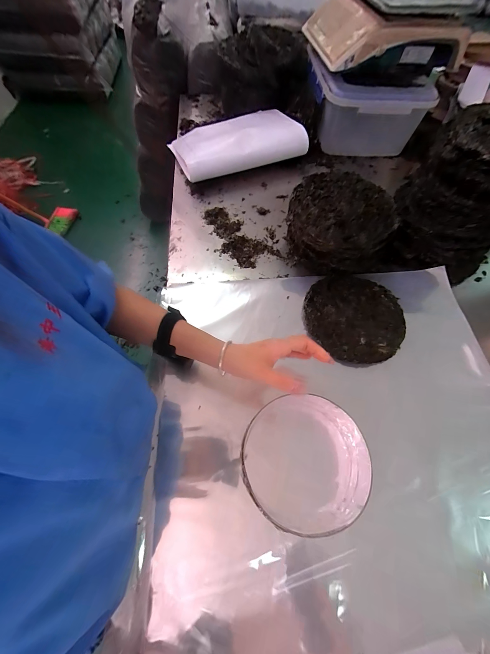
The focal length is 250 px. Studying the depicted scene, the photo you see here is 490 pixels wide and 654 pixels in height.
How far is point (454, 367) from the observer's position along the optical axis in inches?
17.89

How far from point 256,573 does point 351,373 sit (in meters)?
0.334

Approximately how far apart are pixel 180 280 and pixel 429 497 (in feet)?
1.921

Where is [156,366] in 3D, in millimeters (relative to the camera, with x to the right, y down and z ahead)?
(-157, 71, 450)

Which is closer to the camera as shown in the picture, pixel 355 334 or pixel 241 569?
pixel 241 569

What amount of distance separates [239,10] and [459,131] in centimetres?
104.0

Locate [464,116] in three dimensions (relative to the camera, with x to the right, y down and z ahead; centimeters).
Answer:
(39.0, -37.4, 45.3)

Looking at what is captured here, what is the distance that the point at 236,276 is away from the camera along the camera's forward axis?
1.798ft

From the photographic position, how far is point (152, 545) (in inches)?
13.35

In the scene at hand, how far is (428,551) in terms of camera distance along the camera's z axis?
347 mm

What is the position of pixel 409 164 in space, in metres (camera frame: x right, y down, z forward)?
(0.495, -0.488, 0.766)

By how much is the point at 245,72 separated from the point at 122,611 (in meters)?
1.184

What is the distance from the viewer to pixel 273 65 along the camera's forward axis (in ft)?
2.443

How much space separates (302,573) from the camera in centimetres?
32.4

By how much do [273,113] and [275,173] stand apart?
23.8 cm

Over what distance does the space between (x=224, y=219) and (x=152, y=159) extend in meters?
0.831

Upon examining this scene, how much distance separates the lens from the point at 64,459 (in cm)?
19.6

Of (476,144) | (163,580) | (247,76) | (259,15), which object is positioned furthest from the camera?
(259,15)

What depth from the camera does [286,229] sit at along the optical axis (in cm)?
61.4

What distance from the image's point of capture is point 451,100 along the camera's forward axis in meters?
0.810

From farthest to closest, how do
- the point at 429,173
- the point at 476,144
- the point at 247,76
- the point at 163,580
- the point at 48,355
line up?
the point at 247,76
the point at 429,173
the point at 476,144
the point at 163,580
the point at 48,355

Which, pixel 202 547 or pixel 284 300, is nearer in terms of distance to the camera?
pixel 202 547

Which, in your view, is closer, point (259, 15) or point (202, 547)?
point (202, 547)
